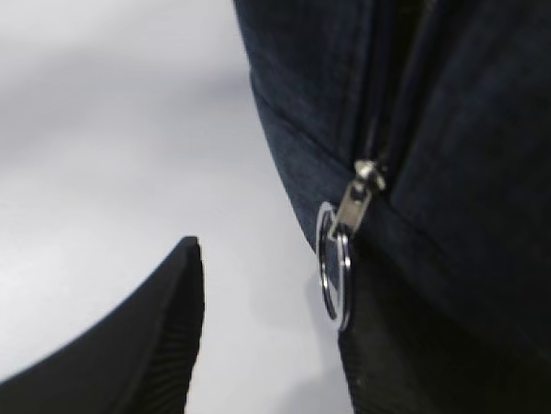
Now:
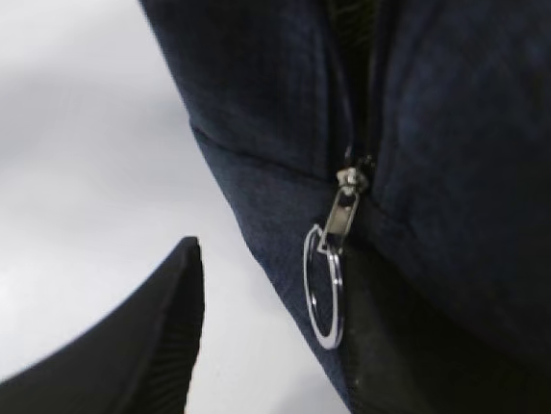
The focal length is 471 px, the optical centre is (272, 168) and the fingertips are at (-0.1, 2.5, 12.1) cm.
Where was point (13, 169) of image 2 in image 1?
[64, 141]
